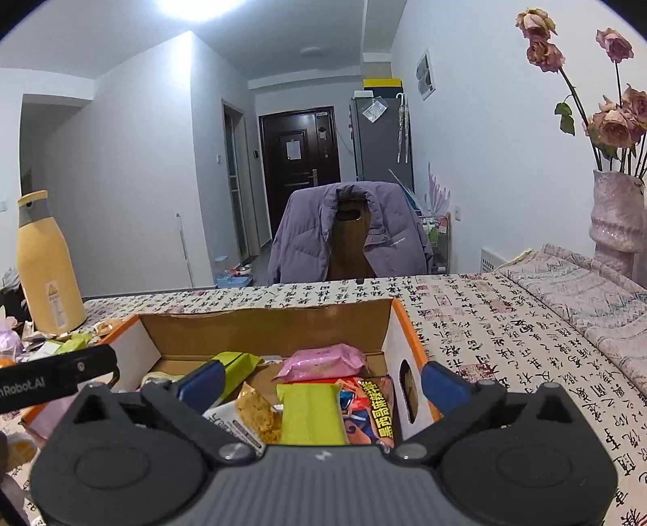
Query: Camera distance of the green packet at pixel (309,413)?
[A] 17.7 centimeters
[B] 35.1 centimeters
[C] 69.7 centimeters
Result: [A] 17.7 centimeters
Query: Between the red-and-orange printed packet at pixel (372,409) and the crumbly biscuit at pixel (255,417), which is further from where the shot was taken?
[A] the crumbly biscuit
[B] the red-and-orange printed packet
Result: [B] the red-and-orange printed packet
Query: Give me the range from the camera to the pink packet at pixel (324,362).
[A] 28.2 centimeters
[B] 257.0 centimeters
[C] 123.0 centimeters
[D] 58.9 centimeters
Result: [A] 28.2 centimeters
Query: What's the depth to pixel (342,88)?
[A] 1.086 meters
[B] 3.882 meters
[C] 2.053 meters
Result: [B] 3.882 meters
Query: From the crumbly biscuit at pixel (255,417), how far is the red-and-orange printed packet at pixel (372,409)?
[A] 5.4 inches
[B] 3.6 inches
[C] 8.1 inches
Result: [B] 3.6 inches
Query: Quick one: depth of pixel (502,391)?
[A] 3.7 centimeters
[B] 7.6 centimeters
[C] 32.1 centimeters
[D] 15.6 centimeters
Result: [B] 7.6 centimeters
